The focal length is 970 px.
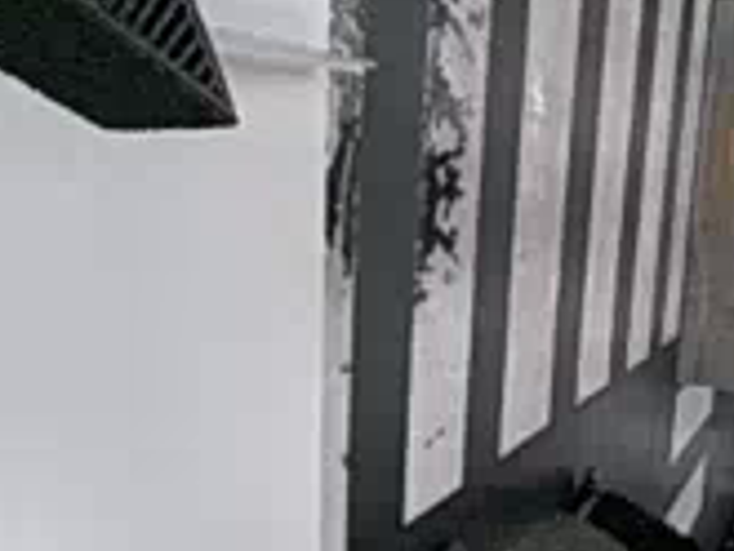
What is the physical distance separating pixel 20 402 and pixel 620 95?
13.295ft

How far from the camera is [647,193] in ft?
16.164

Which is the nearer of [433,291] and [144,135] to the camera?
[144,135]

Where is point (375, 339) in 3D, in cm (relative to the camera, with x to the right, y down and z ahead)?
(3.1, 16.2, 243.5)

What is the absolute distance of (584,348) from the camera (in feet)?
13.726

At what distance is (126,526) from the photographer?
0.551m

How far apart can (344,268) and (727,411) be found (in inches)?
332.03

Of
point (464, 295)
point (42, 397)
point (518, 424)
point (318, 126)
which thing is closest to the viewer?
point (42, 397)

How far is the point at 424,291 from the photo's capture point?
105.00 inches

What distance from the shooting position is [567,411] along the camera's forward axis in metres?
4.005

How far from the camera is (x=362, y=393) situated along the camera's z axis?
2.397 meters

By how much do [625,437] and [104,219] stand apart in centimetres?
489.7

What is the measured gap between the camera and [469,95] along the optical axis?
2.801m

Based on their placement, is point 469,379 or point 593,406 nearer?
point 469,379

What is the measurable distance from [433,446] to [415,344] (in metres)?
0.357

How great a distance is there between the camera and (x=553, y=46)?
3371 mm

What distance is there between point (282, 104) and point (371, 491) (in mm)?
1961

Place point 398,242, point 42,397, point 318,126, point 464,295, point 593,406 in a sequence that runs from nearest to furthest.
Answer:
point 42,397 → point 318,126 → point 398,242 → point 464,295 → point 593,406

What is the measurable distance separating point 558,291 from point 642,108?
140.8 centimetres

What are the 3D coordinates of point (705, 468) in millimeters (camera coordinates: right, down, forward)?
(3086, 1769, 8374)

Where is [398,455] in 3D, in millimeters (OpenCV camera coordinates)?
(89, 487, 2614)

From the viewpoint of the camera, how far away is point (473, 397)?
3.054 m

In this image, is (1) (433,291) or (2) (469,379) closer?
(1) (433,291)
